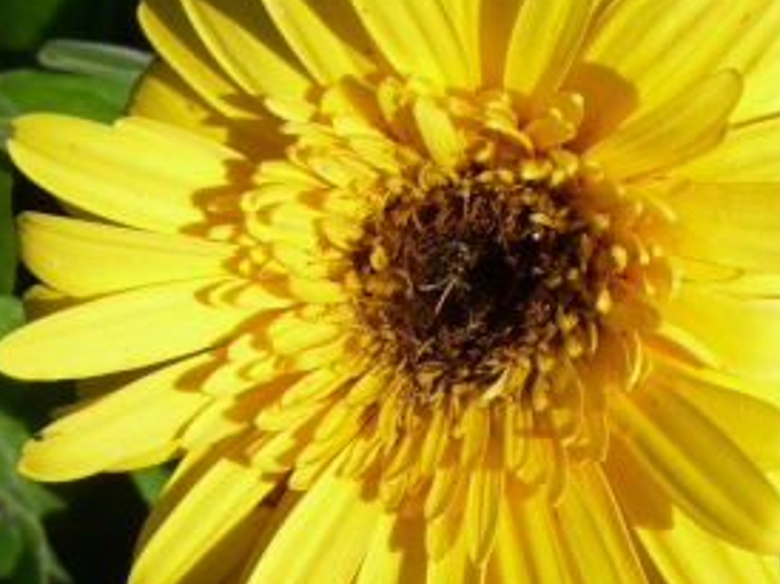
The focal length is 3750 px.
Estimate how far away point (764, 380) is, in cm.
38.0
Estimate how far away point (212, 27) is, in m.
0.392
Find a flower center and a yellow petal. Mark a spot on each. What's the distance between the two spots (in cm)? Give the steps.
Flower center: pixel (476, 280), depth ≈ 40.5 cm
Yellow petal: pixel (120, 331), depth ≈ 38.8 cm
Difference in the image plane ≈ 3.6 cm
Depth difference = 40.5 - 38.8 = 1.7 cm
Distance = √(difference in the image plane² + depth difference²) = √(3.6² + 1.7²) = 4.0 cm
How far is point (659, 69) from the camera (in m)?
0.383
